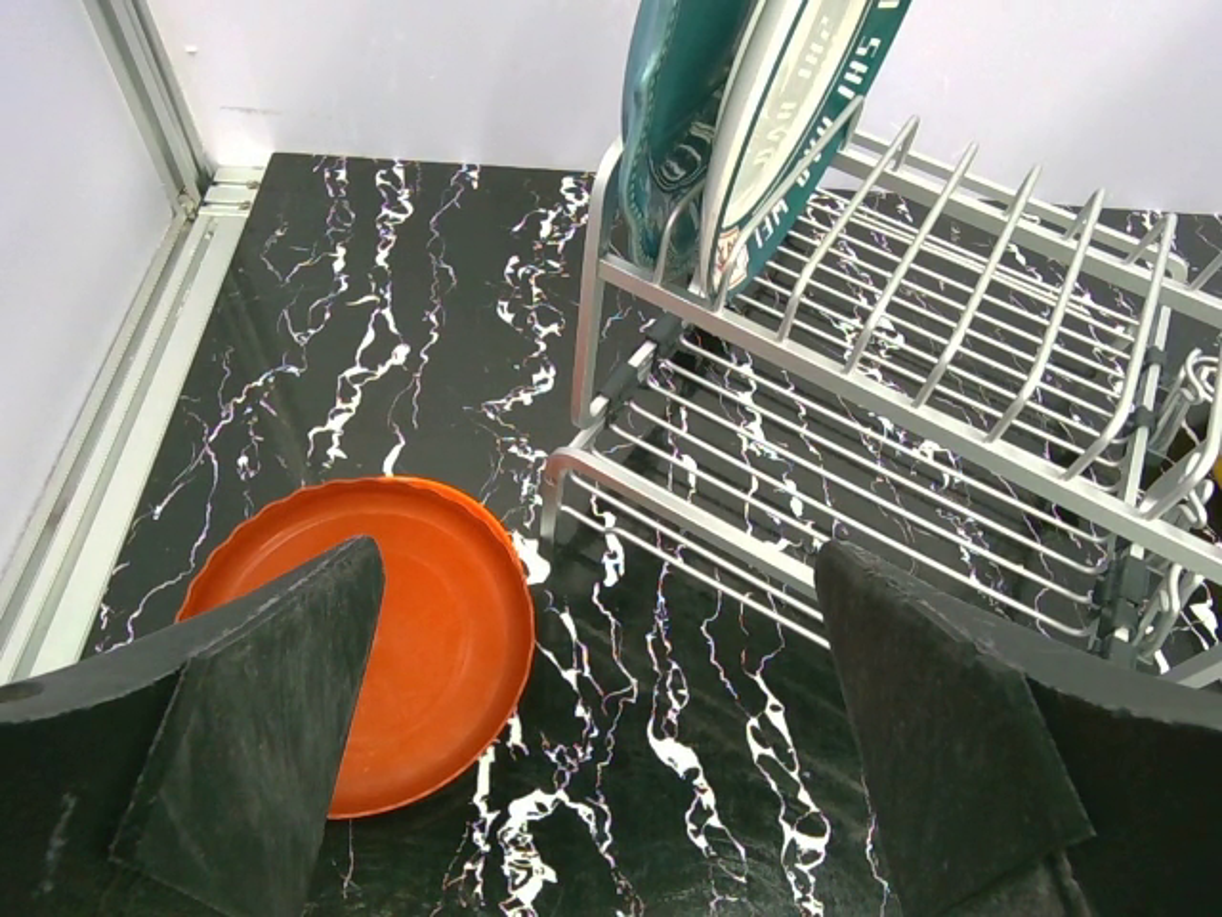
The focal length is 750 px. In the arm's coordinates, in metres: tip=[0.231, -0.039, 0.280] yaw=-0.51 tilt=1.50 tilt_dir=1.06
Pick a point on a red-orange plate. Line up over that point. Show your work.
Red-orange plate: at (430, 631)
Spot straight below the gripper: (554, 831)
Error right in the picture ~ -0.073 m
Error up in the picture ~ 0.094 m
Picture right, in the arm's axes = (cos(yaw), sin(yaw)) = (cos(-0.51), sin(-0.51)) = (0.873, -0.488)
Picture up, in the arm's axes = (-sin(yaw), cos(yaw)) = (0.488, 0.873)
Move = error right * picture right + error up * picture up = -0.073 * (0.873, -0.488) + 0.094 * (0.488, 0.873) = (-0.018, 0.118) m
New position = tip + move = (0.231, -0.039) + (-0.018, 0.118) = (0.213, 0.079) m
Length of the move = sqrt((-0.018)**2 + 0.118**2) = 0.119 m
Lined up before the move (within 0.02 m)? 0.119 >= 0.02, so no
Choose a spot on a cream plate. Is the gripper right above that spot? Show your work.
Cream plate: at (812, 77)
Spot straight below the gripper: (554, 831)
Error right in the picture ~ 0.091 m
Error up in the picture ~ 0.267 m
Picture right, in the arm's axes = (cos(yaw), sin(yaw)) = (cos(-0.51), sin(-0.51)) = (0.873, -0.488)
Picture up, in the arm's axes = (-sin(yaw), cos(yaw)) = (0.488, 0.873)
Move = error right * picture right + error up * picture up = 0.091 * (0.873, -0.488) + 0.267 * (0.488, 0.873) = (0.210, 0.189) m
New position = tip + move = (0.231, -0.039) + (0.210, 0.189) = (0.441, 0.150) m
Length of the move = sqrt(0.210**2 + 0.189**2) = 0.283 m
Lined up (within 0.02 m)? 0.283 >= 0.02, so no
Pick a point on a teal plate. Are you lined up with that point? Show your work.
Teal plate: at (669, 96)
Spot straight below the gripper: (554, 831)
Error right in the picture ~ 0.015 m
Error up in the picture ~ 0.159 m
Picture right, in the arm's axes = (cos(yaw), sin(yaw)) = (cos(-0.51), sin(-0.51)) = (0.873, -0.488)
Picture up, in the arm's axes = (-sin(yaw), cos(yaw)) = (0.488, 0.873)
Move = error right * picture right + error up * picture up = 0.015 * (0.873, -0.488) + 0.159 * (0.488, 0.873) = (0.091, 0.131) m
New position = tip + move = (0.231, -0.039) + (0.091, 0.131) = (0.322, 0.092) m
Length of the move = sqrt(0.091**2 + 0.131**2) = 0.160 m
Lined up (within 0.02 m)? 0.160 >= 0.02, so no
